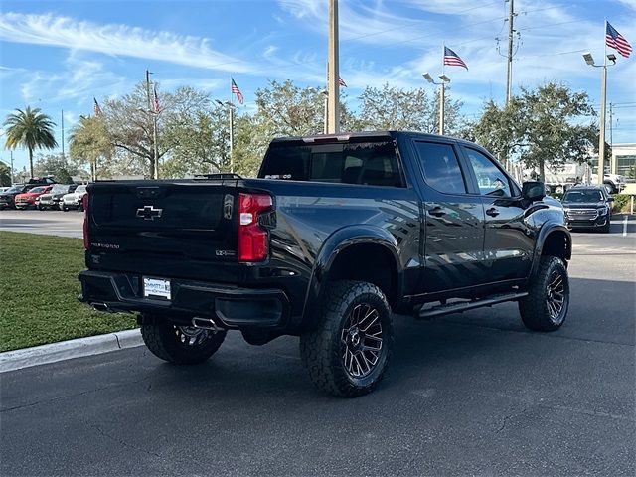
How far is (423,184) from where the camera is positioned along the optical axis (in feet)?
18.5

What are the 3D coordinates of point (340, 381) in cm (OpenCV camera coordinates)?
(16, 103, 469)

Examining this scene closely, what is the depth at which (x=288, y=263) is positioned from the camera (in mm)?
4363

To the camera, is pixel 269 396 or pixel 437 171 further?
pixel 437 171

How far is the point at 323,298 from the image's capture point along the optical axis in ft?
15.5

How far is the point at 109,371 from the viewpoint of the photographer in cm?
561

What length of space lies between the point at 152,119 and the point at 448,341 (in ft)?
171

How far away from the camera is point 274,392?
5.04 metres

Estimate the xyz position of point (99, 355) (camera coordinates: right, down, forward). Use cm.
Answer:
(-206, 111, 613)

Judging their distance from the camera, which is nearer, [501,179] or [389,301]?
[389,301]

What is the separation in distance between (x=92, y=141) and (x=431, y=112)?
103 ft

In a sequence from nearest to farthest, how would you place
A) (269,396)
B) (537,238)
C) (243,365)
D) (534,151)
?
1. (269,396)
2. (243,365)
3. (537,238)
4. (534,151)

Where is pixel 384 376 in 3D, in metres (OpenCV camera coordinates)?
(0.53, 1.11, 5.21)

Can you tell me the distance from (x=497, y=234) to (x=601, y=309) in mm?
2918

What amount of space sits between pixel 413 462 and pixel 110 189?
293 centimetres

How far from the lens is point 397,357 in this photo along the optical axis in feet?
20.1

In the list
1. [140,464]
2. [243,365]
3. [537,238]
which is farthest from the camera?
[537,238]

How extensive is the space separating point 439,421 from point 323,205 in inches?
66.4

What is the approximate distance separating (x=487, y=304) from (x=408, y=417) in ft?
7.23

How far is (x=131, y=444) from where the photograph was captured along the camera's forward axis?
4.00 metres

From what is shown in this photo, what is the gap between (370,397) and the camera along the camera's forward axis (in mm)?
4887

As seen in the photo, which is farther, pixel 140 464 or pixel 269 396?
pixel 269 396

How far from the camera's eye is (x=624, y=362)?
5855 millimetres
